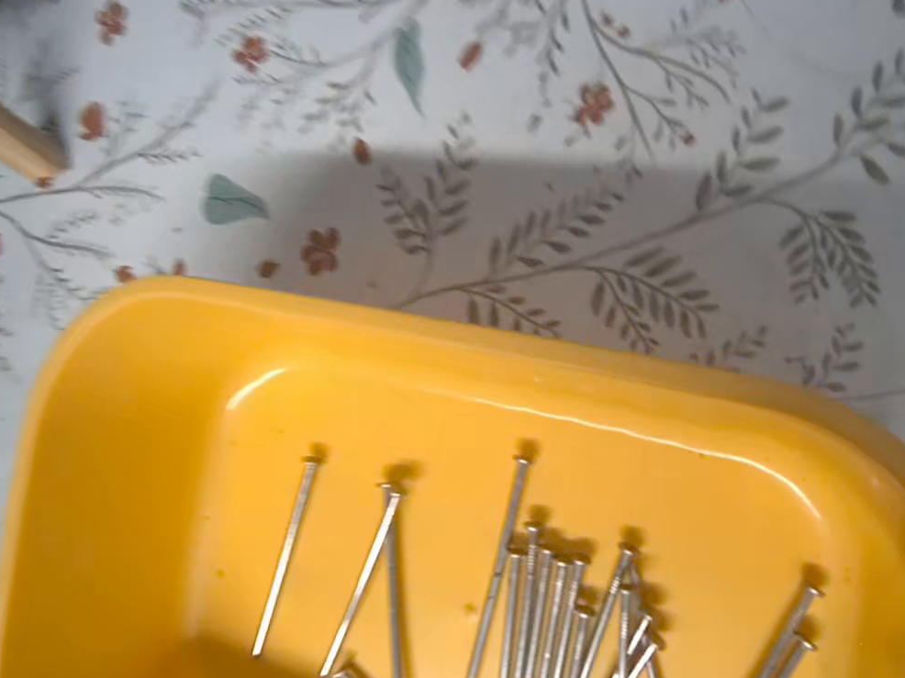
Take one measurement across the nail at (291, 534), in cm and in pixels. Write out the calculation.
True size ≈ 7.3 cm
Edges: (257, 657), (313, 457)
Apparent size = sqrt((313 - 257)^2 + (657 - 457)^2) = 208 px
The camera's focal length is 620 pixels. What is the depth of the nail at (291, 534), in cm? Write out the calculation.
Depth = focal length * true size / apparent size = 620 * 7.3 / 208 = 21.8 cm
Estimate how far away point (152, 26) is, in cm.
25.8
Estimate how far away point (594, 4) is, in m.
0.21
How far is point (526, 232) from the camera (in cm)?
21.0
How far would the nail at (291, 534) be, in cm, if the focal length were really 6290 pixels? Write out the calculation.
Depth = focal length * true size / apparent size = 6290 * 7.3 / 208 = 220.8 cm
